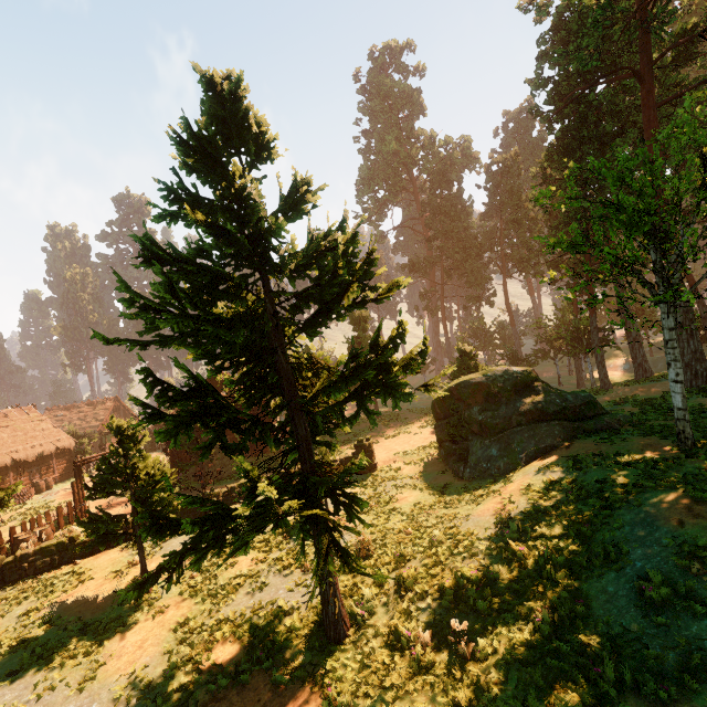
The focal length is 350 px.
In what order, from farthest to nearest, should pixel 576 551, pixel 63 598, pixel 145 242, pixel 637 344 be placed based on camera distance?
pixel 637 344 > pixel 63 598 > pixel 576 551 > pixel 145 242

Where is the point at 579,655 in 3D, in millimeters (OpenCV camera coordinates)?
(4438, 5936, 6945)

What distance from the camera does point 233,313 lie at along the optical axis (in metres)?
10.1

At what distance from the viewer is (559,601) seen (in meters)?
8.08

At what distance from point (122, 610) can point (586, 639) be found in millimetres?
13434

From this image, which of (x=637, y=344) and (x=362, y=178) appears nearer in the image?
(x=637, y=344)

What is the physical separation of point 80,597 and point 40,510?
1733 centimetres

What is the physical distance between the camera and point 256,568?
12.9 metres

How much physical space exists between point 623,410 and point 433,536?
1572 cm

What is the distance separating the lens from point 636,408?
2084cm

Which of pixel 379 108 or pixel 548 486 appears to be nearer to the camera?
pixel 548 486

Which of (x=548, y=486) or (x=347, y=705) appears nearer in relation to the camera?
(x=347, y=705)

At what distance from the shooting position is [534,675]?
6.89m

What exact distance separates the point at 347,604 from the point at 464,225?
1774 inches

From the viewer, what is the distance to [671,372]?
11.8 m

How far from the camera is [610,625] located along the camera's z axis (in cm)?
723

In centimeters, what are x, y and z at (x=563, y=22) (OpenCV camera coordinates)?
(1809, -2844, 3039)

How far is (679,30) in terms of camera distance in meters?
22.4

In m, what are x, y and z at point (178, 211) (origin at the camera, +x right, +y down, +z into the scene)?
(-4.02, -3.26, 8.12)

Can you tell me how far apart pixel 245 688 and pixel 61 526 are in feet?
60.8

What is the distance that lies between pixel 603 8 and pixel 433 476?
85.1 ft

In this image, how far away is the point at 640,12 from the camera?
22.1 m

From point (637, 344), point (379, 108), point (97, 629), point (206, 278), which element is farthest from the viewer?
point (379, 108)
